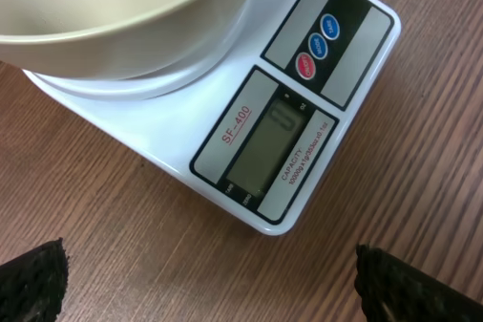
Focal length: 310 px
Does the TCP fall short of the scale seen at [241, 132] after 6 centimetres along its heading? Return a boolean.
true

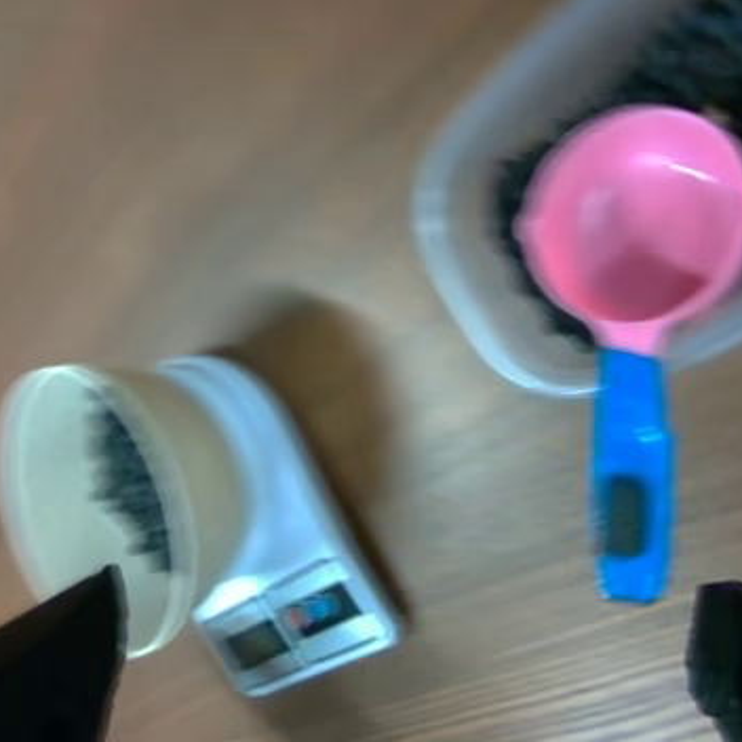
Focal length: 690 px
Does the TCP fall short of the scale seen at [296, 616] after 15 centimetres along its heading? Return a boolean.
true

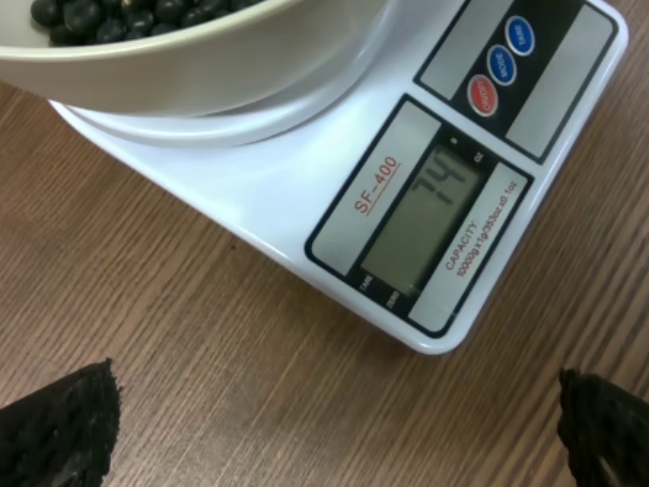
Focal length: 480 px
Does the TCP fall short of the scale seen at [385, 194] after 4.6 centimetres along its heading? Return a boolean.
true

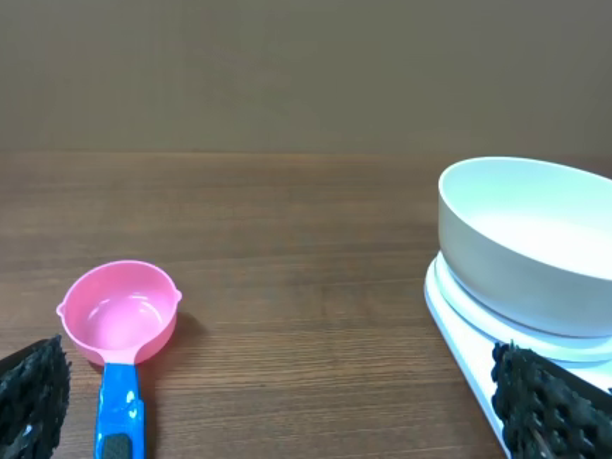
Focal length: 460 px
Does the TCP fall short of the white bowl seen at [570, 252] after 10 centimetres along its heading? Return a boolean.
true

